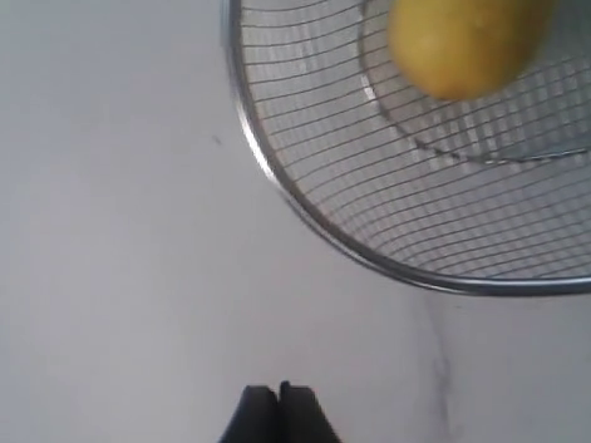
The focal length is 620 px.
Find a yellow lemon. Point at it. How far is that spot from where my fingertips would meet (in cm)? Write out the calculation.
Where the fingertips would meet: at (277, 431), depth ~ 12.0 cm
Yellow lemon: at (462, 47), depth ~ 20.7 cm
Forward = object depth - fingertip depth = 20.7 - 12.0 = 8.7 cm
Right of the fingertips ~ 6.3 cm
Down from the fingertips ~ -10.5 cm
Total distance = sqrt(forward**2 + right**2 + down**2) = sqrt(8.7**2 + 6.3**2 + (-10.5)**2) = 15.0 cm
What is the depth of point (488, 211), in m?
0.28
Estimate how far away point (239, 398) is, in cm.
30.8
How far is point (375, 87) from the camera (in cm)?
26.6
